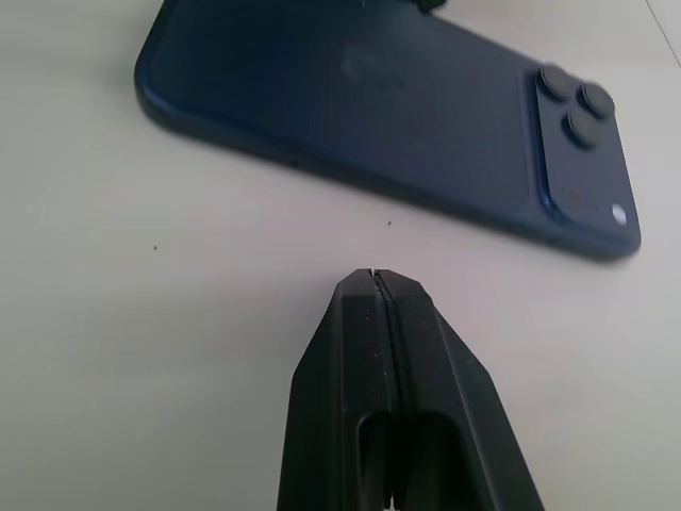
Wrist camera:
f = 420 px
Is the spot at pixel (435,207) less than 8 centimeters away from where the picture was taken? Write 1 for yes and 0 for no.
0
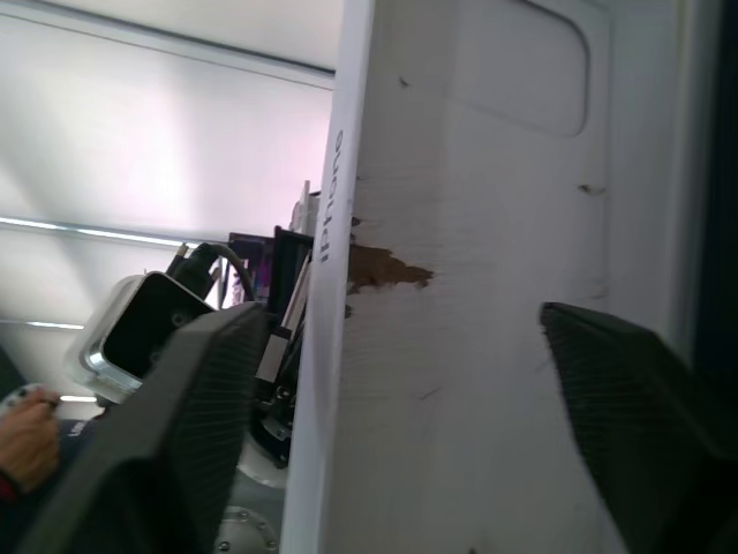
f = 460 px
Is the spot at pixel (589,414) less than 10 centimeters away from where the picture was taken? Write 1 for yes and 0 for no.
1
